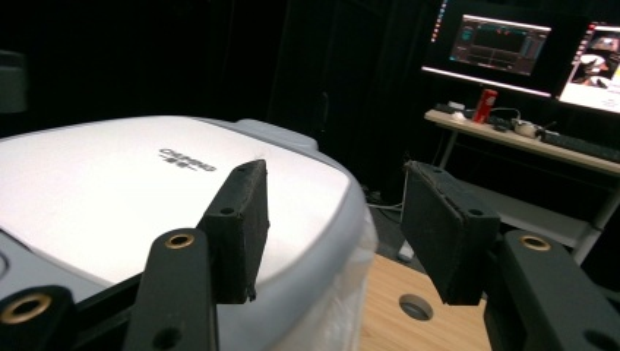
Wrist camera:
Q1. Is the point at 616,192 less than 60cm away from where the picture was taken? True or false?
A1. false

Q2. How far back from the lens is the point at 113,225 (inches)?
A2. 5.0in

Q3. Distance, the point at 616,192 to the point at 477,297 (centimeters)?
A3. 184.4cm

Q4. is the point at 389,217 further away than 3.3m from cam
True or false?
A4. false

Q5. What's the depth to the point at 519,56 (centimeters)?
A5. 144.2cm

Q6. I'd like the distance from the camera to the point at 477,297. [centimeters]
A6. 7.7cm

